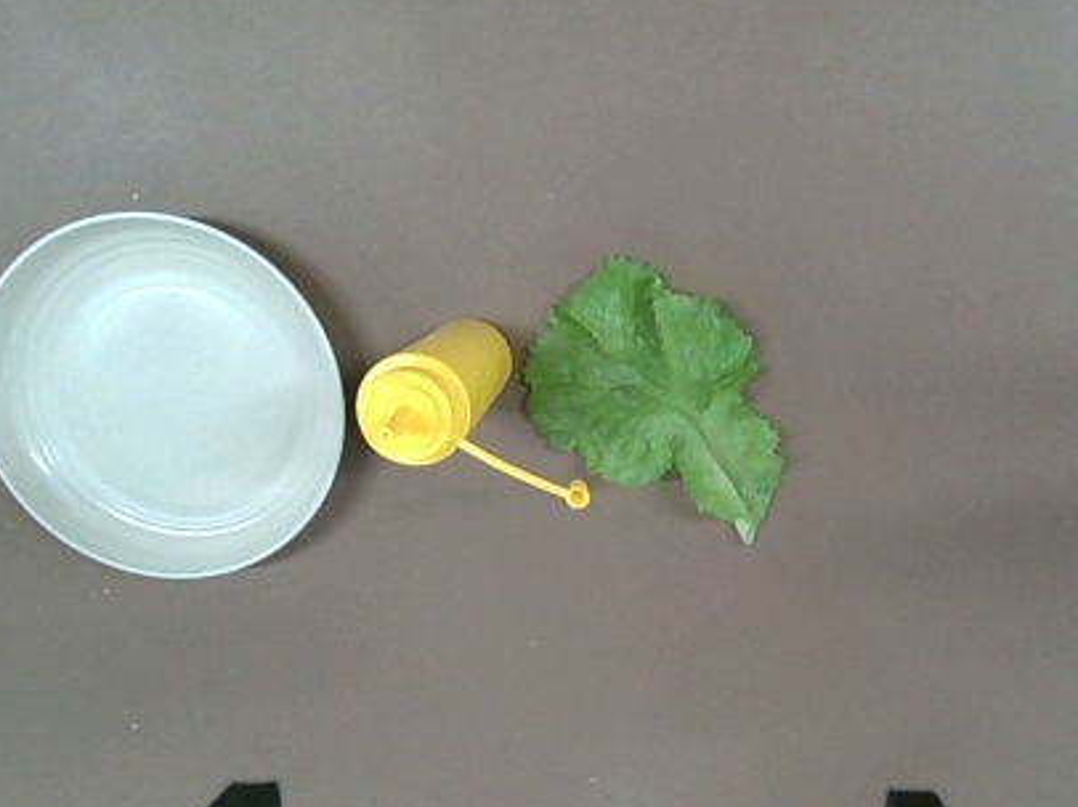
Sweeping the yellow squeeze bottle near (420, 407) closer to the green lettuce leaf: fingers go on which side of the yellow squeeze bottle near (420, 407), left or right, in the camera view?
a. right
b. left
b
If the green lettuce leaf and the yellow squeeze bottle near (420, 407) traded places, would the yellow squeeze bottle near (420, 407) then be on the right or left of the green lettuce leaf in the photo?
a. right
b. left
a
